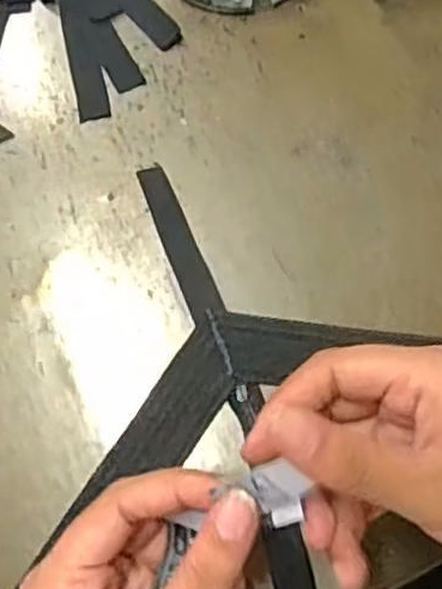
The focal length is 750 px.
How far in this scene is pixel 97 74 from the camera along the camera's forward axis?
1.297 feet

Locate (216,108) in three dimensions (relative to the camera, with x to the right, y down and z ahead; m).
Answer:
(-0.003, -0.098, 0.390)

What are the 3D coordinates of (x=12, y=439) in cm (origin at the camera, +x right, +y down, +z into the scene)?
(-9.2, 6.3, 36.1)

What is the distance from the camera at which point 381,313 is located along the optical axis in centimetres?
36.4

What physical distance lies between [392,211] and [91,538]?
207 mm

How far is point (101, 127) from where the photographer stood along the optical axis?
389 millimetres

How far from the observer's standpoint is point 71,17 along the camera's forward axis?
0.401 metres

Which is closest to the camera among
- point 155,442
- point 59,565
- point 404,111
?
point 59,565

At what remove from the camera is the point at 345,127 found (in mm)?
386

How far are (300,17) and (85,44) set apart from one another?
119 mm

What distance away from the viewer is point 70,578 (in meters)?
0.266

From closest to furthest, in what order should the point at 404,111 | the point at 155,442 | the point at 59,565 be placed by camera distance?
the point at 59,565 → the point at 155,442 → the point at 404,111

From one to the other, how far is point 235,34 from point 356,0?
73 mm

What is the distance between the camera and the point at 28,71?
39.7cm

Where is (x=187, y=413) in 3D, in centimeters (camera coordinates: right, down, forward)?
(-1.4, 5.2, 35.5)

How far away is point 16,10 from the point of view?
1.323ft

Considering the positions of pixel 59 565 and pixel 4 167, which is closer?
pixel 59 565

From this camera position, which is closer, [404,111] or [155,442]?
[155,442]

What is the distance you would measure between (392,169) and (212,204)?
0.095 metres

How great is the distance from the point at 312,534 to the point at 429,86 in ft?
0.804

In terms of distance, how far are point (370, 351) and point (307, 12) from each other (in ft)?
0.735

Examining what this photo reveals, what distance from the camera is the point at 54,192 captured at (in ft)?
1.253
